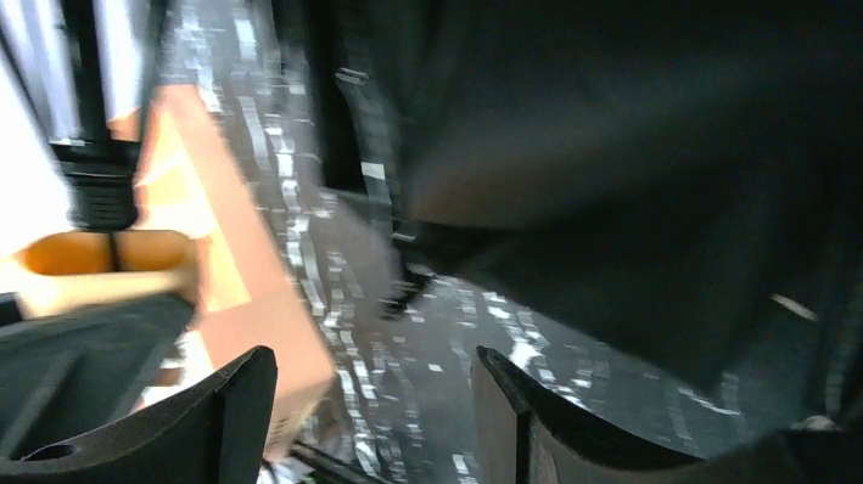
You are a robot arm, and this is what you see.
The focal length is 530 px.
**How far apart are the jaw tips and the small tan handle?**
0.093 metres

